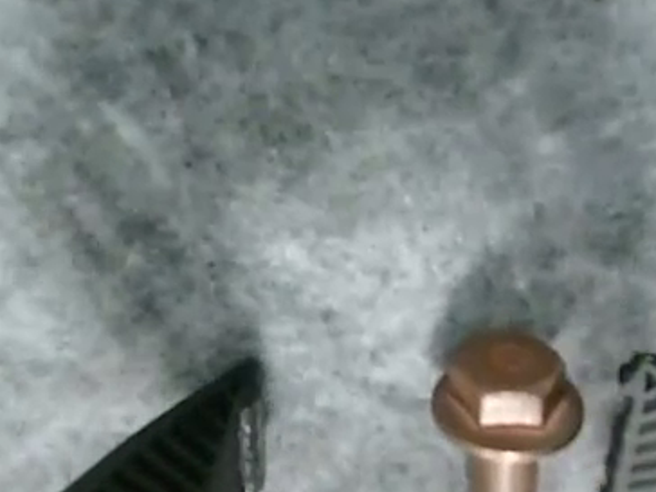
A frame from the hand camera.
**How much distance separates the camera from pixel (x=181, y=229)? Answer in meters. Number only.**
0.101

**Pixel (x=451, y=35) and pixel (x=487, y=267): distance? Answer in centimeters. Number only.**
3.1

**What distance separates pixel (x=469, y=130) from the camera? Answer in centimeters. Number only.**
10.2

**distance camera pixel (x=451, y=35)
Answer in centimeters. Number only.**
9.7

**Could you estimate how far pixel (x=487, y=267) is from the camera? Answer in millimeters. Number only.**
109

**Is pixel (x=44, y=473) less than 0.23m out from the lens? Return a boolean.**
True

